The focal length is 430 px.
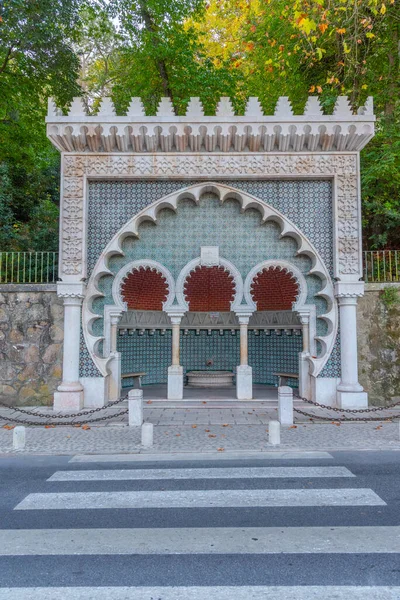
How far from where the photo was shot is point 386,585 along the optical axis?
9.84ft

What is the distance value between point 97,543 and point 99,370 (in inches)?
262

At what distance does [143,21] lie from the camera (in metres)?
17.3

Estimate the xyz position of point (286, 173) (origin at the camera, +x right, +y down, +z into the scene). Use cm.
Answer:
(211, -308, 1037)

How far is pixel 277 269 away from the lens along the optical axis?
1160 centimetres

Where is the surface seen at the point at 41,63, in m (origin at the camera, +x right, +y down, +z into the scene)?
(-5.32, -7.94, 14.30)

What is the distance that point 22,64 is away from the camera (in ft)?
46.0

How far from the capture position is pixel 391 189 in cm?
1423

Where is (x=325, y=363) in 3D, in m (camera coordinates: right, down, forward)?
(3.01, 1.52, 10.23)

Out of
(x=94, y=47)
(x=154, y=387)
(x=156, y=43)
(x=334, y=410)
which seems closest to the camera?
(x=334, y=410)

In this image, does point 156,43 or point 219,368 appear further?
point 156,43

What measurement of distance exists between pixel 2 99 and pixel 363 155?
12.0 meters

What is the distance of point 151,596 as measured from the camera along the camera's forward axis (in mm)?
2881

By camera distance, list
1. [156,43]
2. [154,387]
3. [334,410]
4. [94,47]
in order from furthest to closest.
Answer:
[94,47] > [156,43] > [154,387] > [334,410]

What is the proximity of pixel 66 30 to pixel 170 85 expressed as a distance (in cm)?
447

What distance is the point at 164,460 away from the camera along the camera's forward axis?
6477 mm

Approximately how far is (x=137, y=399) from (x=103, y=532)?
4499mm

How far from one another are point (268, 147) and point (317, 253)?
9.27ft

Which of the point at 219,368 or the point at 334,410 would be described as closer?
the point at 334,410

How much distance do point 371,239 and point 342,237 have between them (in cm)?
512

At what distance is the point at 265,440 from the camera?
7.32 m

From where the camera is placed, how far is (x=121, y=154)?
34.1 ft

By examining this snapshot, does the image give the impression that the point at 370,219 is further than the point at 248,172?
Yes
